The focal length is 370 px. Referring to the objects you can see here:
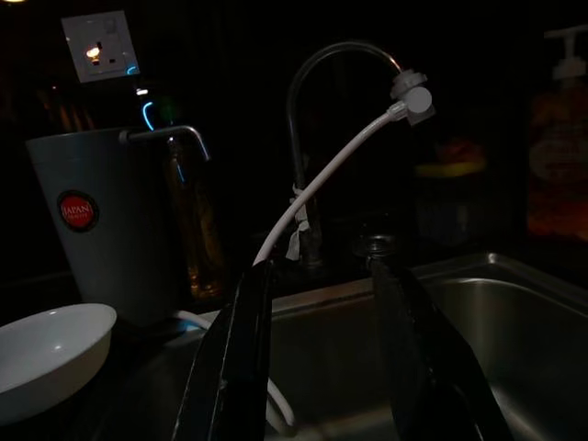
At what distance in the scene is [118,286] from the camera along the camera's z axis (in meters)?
0.432

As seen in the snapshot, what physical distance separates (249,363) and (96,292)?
1.428 feet

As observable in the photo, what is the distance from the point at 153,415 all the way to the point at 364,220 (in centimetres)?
39.8

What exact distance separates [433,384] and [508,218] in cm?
58.3

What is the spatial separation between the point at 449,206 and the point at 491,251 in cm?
8.8

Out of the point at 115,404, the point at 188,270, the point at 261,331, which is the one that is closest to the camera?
the point at 261,331

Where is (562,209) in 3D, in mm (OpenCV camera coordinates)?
(352, -6, 484)

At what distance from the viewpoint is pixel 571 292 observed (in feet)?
1.350

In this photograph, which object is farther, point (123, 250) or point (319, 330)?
point (319, 330)

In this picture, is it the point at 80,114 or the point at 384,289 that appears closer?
the point at 384,289

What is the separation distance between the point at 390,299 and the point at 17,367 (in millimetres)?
444

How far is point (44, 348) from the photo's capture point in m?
0.398

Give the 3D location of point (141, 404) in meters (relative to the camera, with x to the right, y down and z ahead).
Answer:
(-0.170, 0.212, 0.408)

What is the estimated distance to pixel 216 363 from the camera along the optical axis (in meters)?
0.066

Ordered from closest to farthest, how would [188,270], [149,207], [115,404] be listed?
[115,404] → [149,207] → [188,270]

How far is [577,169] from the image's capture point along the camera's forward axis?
466 mm

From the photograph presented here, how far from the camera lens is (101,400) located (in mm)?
364

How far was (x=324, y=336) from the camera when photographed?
49.1 cm

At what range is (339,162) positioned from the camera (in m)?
0.427

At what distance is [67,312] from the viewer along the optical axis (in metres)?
0.419

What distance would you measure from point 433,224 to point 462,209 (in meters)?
0.049

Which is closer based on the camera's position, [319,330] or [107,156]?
[107,156]

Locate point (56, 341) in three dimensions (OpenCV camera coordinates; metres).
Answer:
(-0.262, 0.140, 0.404)
